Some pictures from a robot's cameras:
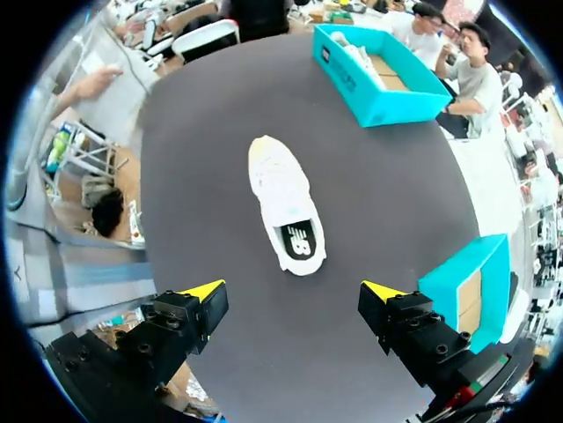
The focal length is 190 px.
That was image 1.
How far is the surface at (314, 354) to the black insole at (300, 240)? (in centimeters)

27.6 centimetres.

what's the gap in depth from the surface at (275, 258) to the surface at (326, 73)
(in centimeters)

7.4 centimetres.

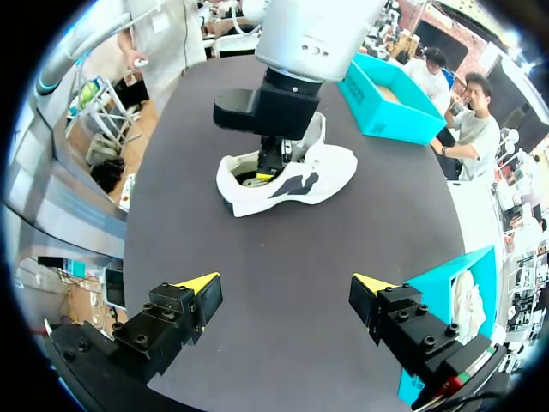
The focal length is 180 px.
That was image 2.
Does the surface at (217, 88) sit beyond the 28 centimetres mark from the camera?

Yes.

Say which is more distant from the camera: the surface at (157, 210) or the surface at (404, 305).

The surface at (157, 210).

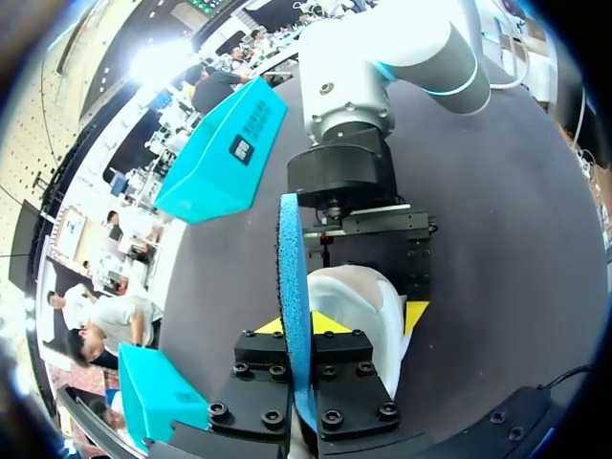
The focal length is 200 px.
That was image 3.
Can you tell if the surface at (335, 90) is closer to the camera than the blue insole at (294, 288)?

No.

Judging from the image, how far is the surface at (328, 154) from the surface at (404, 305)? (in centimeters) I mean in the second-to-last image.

30.6 centimetres.

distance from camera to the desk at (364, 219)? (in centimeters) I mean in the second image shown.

37.0 centimetres.

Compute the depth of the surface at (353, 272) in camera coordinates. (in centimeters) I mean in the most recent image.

12.2 centimetres.

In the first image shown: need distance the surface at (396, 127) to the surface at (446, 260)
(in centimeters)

39.8 centimetres.

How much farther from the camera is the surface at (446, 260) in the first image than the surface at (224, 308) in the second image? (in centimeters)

8.2 centimetres.

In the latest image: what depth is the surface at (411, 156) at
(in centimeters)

24.3 centimetres.

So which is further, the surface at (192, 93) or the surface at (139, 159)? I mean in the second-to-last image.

The surface at (139, 159).

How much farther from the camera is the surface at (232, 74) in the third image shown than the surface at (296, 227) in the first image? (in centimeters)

93.1 centimetres.

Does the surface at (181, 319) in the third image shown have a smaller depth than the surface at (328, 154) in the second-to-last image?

No.

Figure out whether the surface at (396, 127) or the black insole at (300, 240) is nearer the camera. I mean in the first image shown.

The black insole at (300, 240).

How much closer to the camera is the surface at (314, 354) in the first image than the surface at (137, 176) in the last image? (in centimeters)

319.2 centimetres.

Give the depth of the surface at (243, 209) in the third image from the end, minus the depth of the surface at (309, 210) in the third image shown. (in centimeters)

8.3 centimetres.

